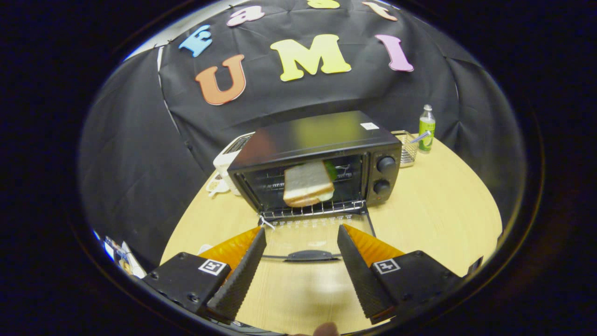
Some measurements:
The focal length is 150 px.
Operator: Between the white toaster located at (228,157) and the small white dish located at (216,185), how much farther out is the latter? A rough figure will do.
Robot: 159 mm
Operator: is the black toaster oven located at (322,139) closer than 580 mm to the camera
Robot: yep
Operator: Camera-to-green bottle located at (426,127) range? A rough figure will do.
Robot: 336 mm
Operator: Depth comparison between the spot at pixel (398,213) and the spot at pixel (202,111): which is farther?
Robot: the spot at pixel (202,111)
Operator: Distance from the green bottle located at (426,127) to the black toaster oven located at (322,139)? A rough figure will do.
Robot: 387 mm
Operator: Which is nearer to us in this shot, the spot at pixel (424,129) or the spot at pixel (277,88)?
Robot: the spot at pixel (424,129)
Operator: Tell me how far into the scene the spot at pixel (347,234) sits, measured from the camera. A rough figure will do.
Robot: 122 mm
